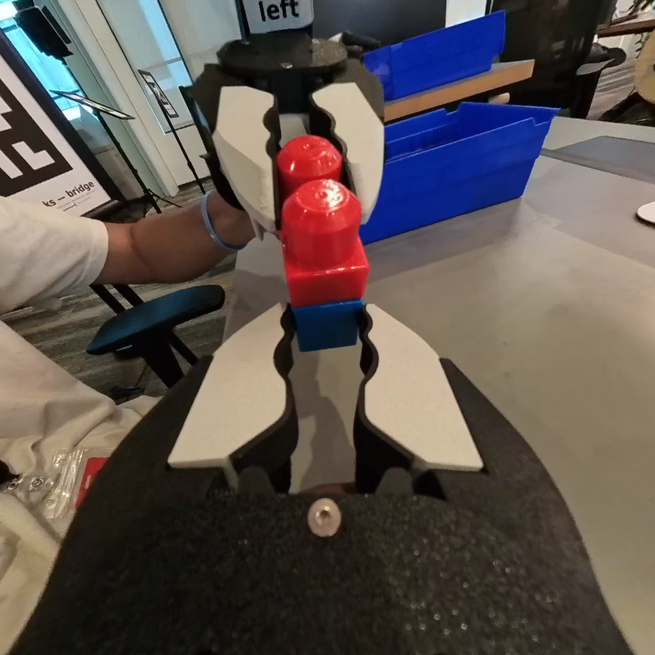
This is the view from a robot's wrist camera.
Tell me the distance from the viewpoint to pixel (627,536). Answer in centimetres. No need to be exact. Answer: Approx. 14 centimetres
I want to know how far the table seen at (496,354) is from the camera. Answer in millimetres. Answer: Approx. 228 millimetres
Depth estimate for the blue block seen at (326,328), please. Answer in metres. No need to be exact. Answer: Approx. 0.13 metres
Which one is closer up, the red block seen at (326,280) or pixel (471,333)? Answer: The red block seen at (326,280)
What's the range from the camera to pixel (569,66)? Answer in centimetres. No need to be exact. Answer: Approx. 123 centimetres
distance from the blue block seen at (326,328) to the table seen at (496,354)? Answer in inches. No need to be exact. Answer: Approx. 7 inches
